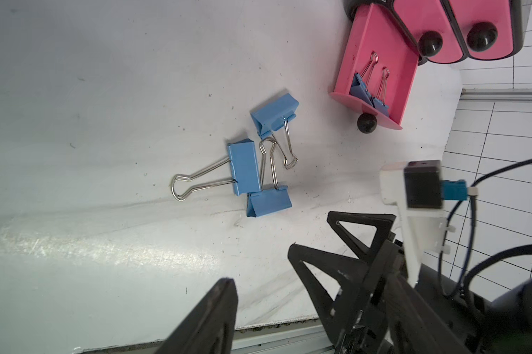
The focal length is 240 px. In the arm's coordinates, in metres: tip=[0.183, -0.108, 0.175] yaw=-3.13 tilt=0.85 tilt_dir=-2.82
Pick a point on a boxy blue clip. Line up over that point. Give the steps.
Boxy blue clip: at (241, 157)
Going straight down, the gripper lands at: (162, 183)
Offset right in the picture: about 0.069 m
Offset up in the picture: about 0.011 m
Picture right, in the arm's axes = (cos(yaw), sin(yaw)) = (cos(-3.13), sin(-3.13)) = (-1.000, -0.012)
Picture up, in the arm's axes = (-sin(yaw), cos(yaw)) = (0.012, -1.000)
Move = offset right * picture right + offset up * picture up = 0.069 * (-1.000, -0.012) + 0.011 * (0.012, -1.000) = (-0.069, -0.012) m
Goal = tip + move = (0.183, -0.108) + (-0.069, -0.012) = (0.114, -0.120) m
Length of the move = sqrt((-0.069)^2 + (-0.012)^2) = 0.070 m
Lined up to begin with (within 0.02 m)? 0.070 >= 0.02, so no
